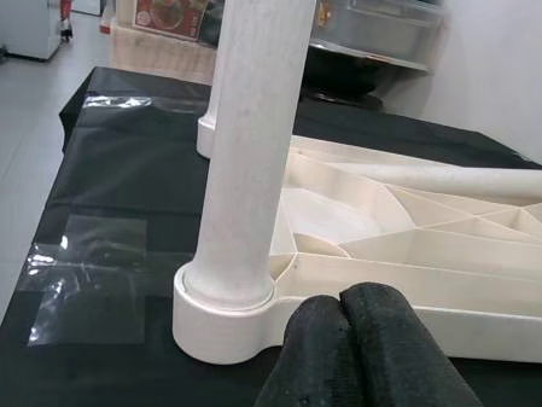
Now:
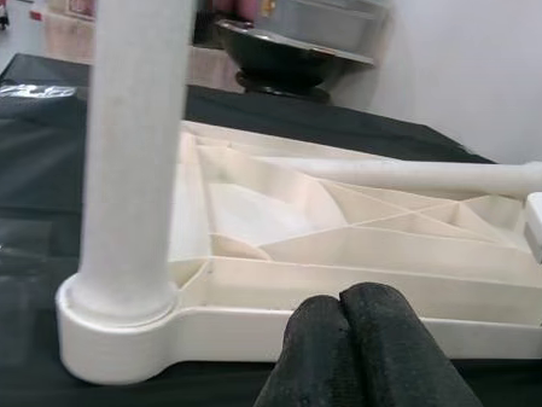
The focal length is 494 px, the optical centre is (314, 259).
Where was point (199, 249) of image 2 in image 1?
[286, 246]
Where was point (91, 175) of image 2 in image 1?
[211, 177]
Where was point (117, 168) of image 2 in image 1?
[237, 171]
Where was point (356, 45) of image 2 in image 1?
[410, 52]
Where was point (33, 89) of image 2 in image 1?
[115, 100]
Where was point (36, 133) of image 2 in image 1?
[123, 139]
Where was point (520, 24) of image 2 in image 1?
out of view
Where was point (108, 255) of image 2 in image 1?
[222, 247]
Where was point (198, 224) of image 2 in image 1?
[282, 223]
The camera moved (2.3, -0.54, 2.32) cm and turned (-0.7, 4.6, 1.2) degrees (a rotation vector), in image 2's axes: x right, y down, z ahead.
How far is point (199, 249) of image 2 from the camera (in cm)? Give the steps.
In image 1: (286, 246)
Lens distortion: small
Without the rotation = (286, 246) rotated by (0.7, -4.6, -1.2) degrees = (246, 241)
Shift in x = 246 - 199 = 47 px
Pixels from centre = 246 - 314 = -68 px
Depth = (focal length · move right - pixels from centre · move ahead) / shift = (494 · 2.3 - (-68) · 2.32) / 47 = (1136.2 - (-157.76)) / 47 = 1293.96 / 47 = 27.5 cm
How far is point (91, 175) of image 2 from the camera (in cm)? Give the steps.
In image 1: (211, 177)
Lens distortion: small
Without the rotation = (211, 177) rotated by (0.7, -4.6, -1.2) degrees = (167, 172)
Shift in x = 167 - 91 = 76 px
Pixels from centre = 167 - 314 = -147 px
Depth = (focal length · move right - pixels from centre · move ahead) / shift = (494 · 2.3 - (-147) · 2.32) / 76 = (1136.2 - (-341.04)) / 76 = 1477.24 / 76 = 19.4 cm
